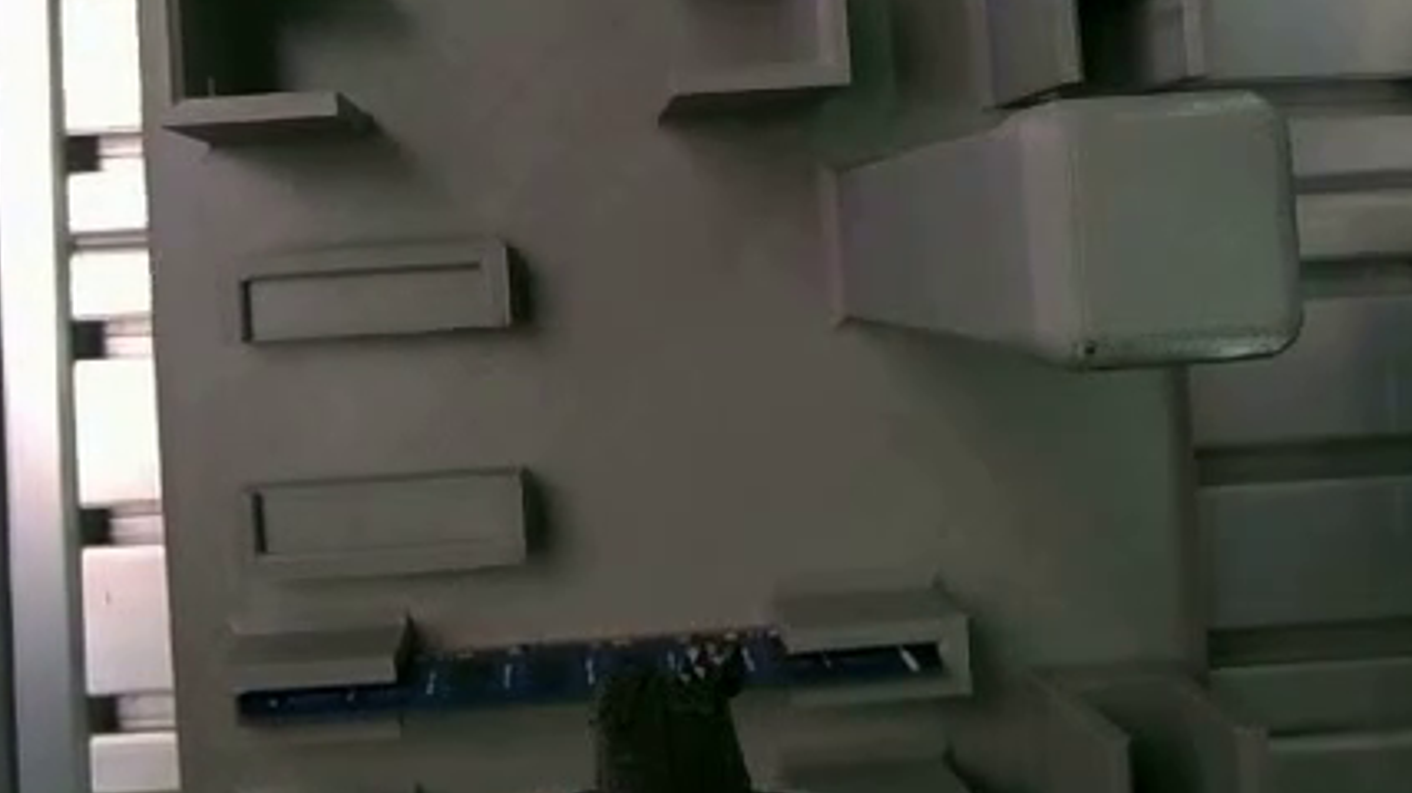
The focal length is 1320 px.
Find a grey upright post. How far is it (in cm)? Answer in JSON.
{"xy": [1066, 229], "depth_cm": 13.9}
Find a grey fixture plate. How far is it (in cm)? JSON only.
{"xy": [620, 295], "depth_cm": 27.4}
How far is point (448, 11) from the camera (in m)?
0.276
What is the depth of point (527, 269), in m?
0.274
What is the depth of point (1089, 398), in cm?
27.9
